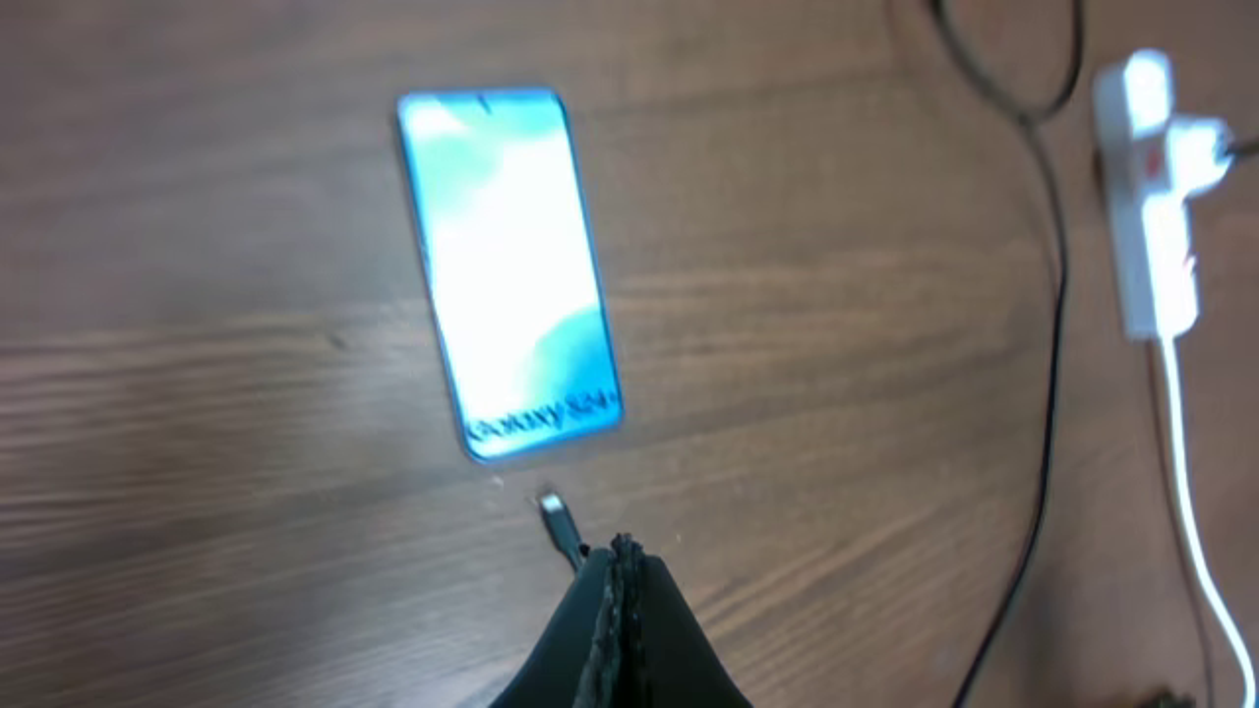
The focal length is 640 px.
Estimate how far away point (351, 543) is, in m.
0.26
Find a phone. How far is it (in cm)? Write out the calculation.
Location: (486, 146)
Endpoints: (474, 91), (546, 444)
Apparent size = √((546 − 474)² + (444 − 91)²) = 360 px
Actual size ≈ 15.7 cm
Depth = focal length × actual size ÷ apparent size = 640 × 15.7 ÷ 360 = 27.9 cm
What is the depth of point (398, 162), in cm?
26.8
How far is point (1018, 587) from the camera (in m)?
0.43
